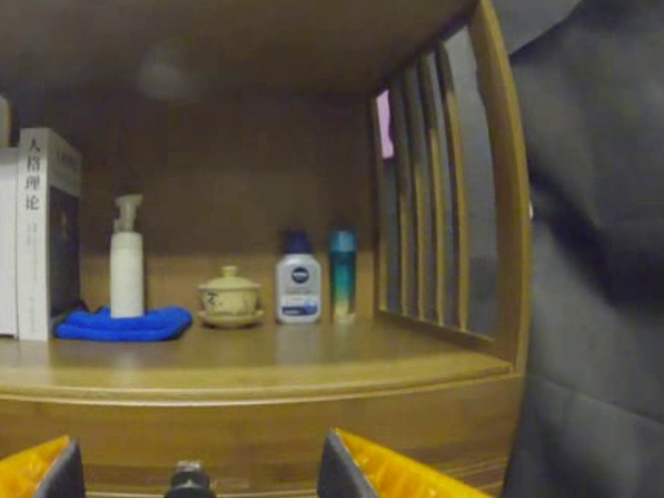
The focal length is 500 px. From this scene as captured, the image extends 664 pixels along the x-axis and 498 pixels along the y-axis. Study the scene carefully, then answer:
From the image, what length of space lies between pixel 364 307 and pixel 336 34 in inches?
16.76

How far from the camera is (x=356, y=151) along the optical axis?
0.742m

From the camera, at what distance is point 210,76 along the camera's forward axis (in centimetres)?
60.6

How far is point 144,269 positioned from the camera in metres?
0.644

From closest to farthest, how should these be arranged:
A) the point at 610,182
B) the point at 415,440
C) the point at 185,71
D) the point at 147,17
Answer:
the point at 415,440, the point at 147,17, the point at 185,71, the point at 610,182

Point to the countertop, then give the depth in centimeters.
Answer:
(193, 358), 43.8 centimeters

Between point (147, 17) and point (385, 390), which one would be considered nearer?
point (385, 390)

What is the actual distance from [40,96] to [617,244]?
1003 mm

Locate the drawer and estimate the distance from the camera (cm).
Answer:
(193,454), 31.0 cm

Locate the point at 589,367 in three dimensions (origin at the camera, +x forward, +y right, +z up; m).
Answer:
(0.853, 0.523, -0.256)

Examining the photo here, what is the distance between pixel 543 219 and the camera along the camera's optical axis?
98.5 cm

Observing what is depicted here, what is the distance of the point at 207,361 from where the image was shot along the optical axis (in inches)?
16.83

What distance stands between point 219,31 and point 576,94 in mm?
740

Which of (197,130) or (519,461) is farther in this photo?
(519,461)

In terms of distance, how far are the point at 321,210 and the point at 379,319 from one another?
19.7cm

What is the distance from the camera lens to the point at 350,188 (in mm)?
735

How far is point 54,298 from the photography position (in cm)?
49.6

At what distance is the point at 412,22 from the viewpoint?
48.1 cm

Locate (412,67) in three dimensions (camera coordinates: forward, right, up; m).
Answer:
(0.598, 0.115, 0.264)
